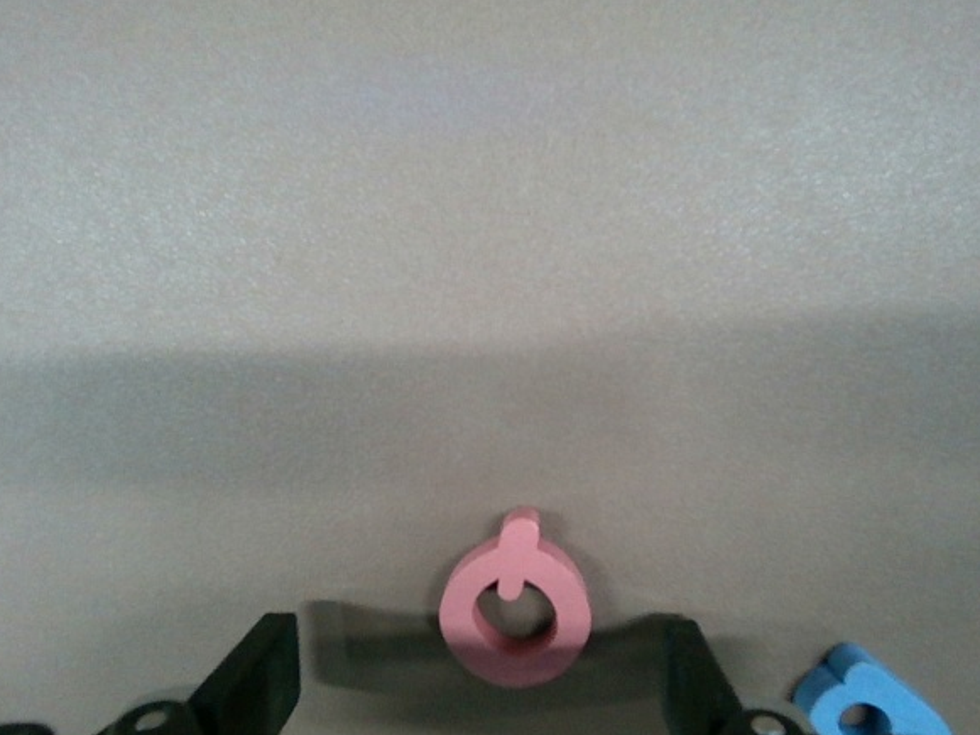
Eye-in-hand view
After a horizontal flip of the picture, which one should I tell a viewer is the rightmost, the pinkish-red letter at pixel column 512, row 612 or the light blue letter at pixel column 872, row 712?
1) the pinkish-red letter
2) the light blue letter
1
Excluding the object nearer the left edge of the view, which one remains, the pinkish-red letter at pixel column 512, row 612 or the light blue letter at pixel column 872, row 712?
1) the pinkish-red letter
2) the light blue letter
2
